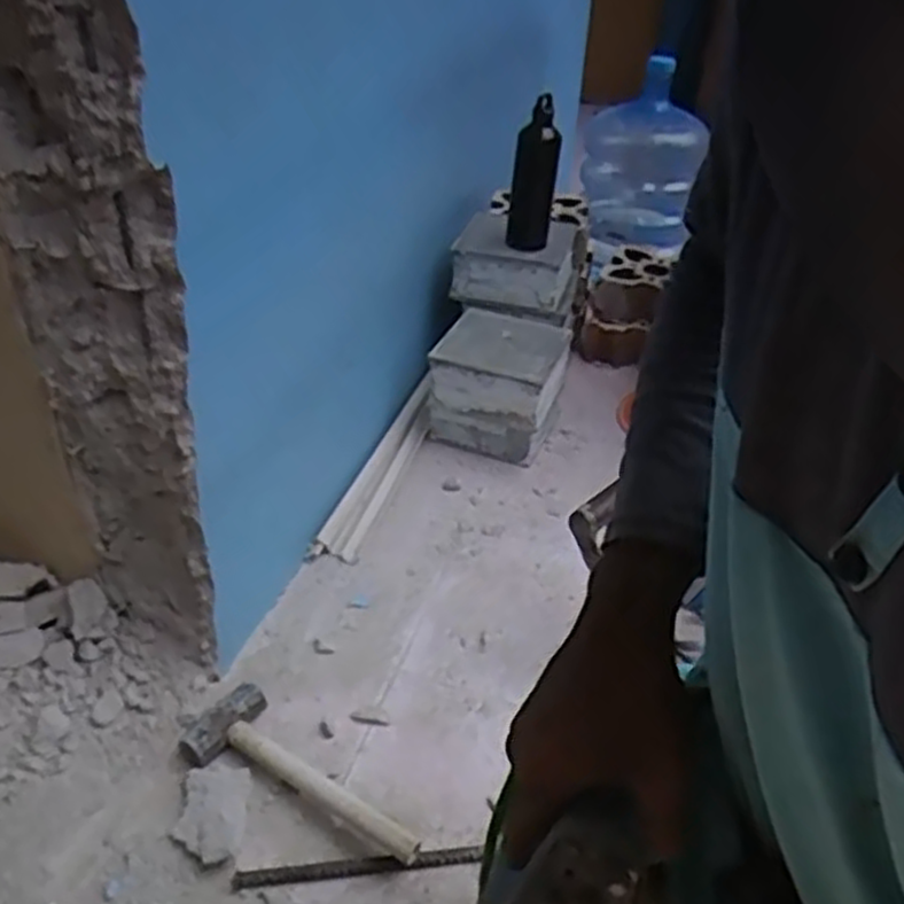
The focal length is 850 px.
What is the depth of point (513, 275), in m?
1.452
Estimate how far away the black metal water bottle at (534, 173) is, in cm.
140.9
